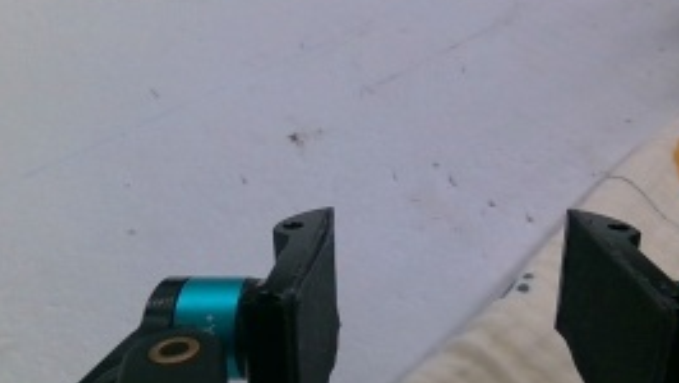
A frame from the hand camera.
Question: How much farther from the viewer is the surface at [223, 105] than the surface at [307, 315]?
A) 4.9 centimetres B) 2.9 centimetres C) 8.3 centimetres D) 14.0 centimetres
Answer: D

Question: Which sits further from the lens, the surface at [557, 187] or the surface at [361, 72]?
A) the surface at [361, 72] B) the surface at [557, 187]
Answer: A

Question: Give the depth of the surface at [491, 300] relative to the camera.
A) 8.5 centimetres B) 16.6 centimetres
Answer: B

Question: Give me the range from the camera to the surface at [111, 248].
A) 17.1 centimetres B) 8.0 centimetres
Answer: A

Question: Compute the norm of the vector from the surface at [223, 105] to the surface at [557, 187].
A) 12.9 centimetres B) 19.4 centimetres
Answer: A

